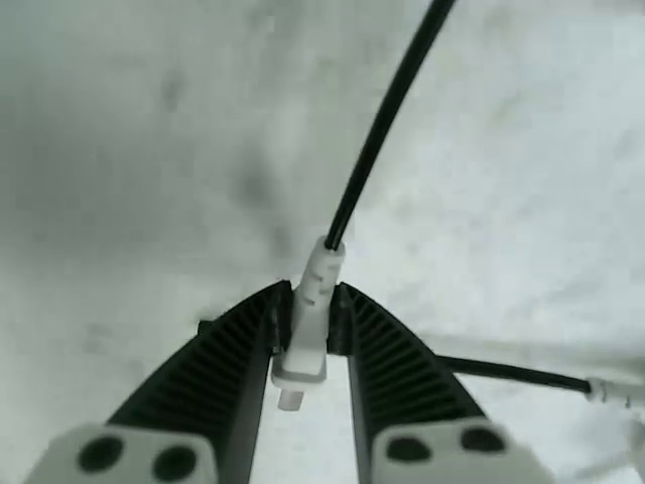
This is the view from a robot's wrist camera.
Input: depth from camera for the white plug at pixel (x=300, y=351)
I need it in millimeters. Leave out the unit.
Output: 126
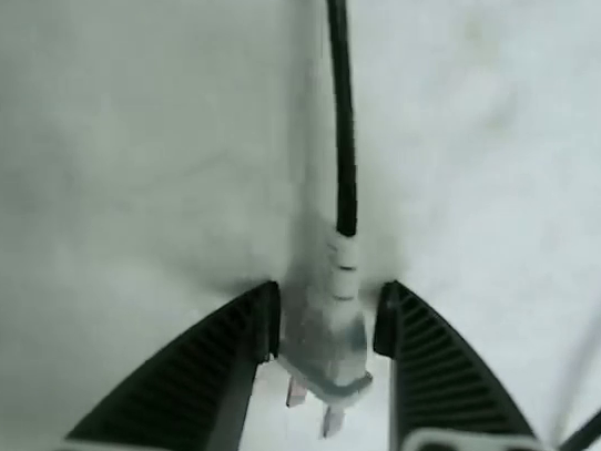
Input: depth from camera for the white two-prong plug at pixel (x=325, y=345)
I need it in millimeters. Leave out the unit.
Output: 117
